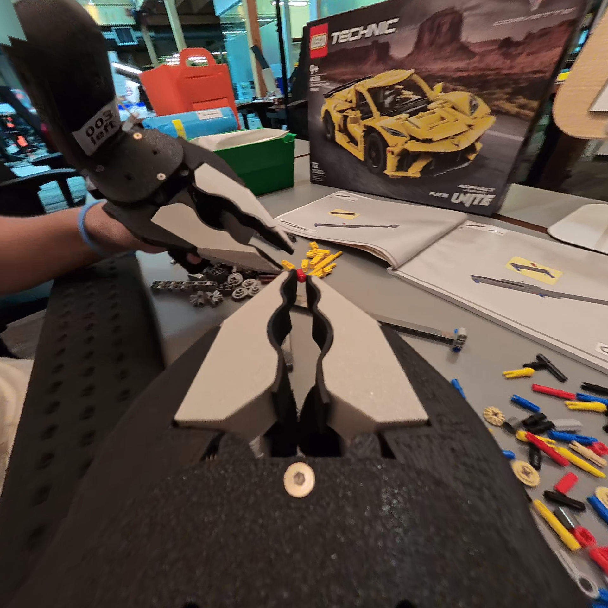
depth diff the green bin at column 256, row 161 - the surface at column 583, row 548 - 395 millimeters
distance camera to the surface at column 607, row 429 - 165 millimeters
dist the green bin at column 256, row 161 to the surface at column 356, row 248 - 313 millimeters
the surface at column 91, row 442 distance from viewpoint - 168 millimeters
distance camera to the surface at column 288, row 463 - 52 millimeters
depth of the surface at column 17, row 482 - 153 millimeters
the surface at column 356, row 248 depth estimate - 369 millimeters
d(the surface at column 583, row 548, the surface at column 91, row 442) - 284 millimeters
